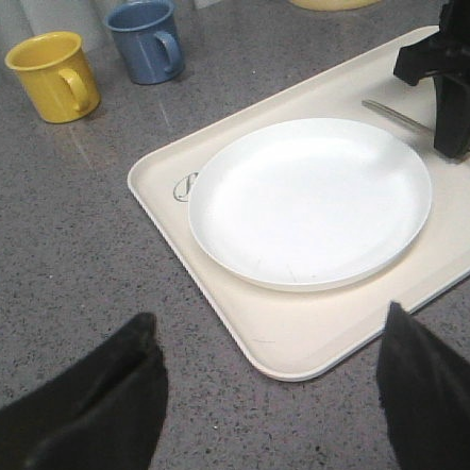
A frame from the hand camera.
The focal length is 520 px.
How far should the jaws open to grab the yellow mug @ [49, 64] (centimeters)? Format: JSON
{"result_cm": 6.5}
Along whichever side is longest, how long is the yellow mug @ [49, 64] (centimeters)? Format: JSON
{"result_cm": 9.2}
Report the point-to-point distance between the yellow mug @ [49, 64] and the blue mug @ [141, 26]. Give it in centimeters. Format: JSON
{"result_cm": 12.3}
How far away does the blue mug @ [141, 26] sit from the point where this was shot (centimeters)? Format: JSON
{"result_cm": 57.7}
Who's farther from the camera here, the yellow mug @ [49, 64] or the white plate? Format: JSON
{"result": "yellow mug"}
